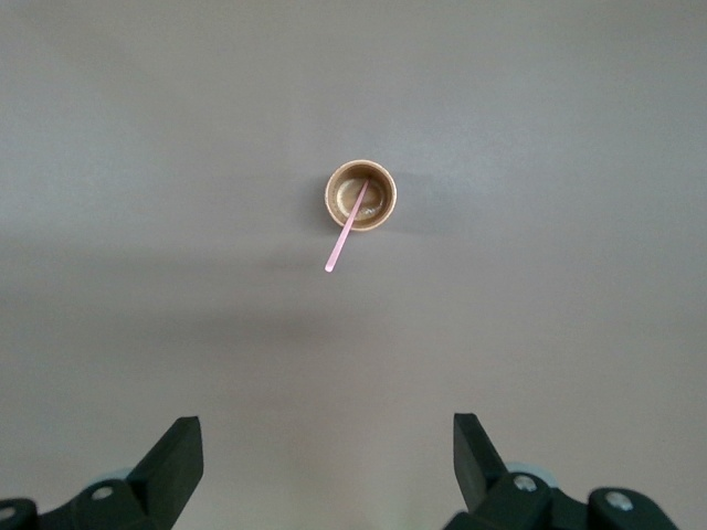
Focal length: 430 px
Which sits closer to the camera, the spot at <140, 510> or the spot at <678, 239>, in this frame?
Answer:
The spot at <140, 510>.
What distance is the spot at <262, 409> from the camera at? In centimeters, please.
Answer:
65.7cm.
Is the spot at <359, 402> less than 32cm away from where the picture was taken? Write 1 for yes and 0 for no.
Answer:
0
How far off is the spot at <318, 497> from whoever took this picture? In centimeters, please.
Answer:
67.8cm.
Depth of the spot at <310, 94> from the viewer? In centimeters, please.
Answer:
58.8cm.
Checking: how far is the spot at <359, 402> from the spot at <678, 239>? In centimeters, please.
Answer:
52.2cm.
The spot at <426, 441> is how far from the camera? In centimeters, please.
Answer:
66.0cm.
